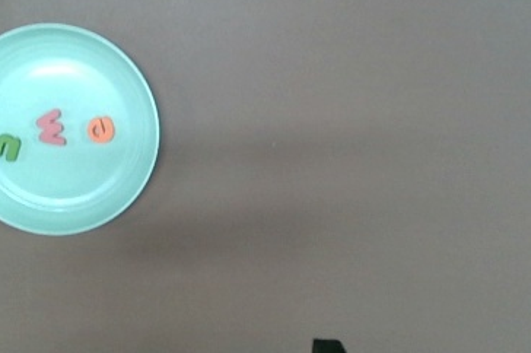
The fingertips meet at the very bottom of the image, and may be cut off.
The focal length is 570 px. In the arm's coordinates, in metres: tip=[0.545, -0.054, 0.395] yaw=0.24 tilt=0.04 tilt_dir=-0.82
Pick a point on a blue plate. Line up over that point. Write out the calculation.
Blue plate: pixel (53, 113)
Where the gripper would land: (164, 146)
Error right in the picture ≈ -0.107 m
Error up in the picture ≈ 0.035 m
Picture right, in the arm's axes = (cos(yaw), sin(yaw)) = (cos(0.24), sin(0.24)) = (0.971, 0.238)
Picture up, in the arm's axes = (-sin(yaw), cos(yaw)) = (-0.238, 0.971)
Move = error right · picture right + error up · picture up = -0.107 · (0.971, 0.238) + 0.035 · (-0.238, 0.971) = (-0.112, 0.009) m
New position = tip + move = (0.545, -0.054) + (-0.112, 0.009) = (0.433, -0.045) m
Length of the move = √((-0.112)² + 0.009²) = 0.112 m
Lined up before moving (within 0.02 m)? 0.112 ≥ 0.02, so no
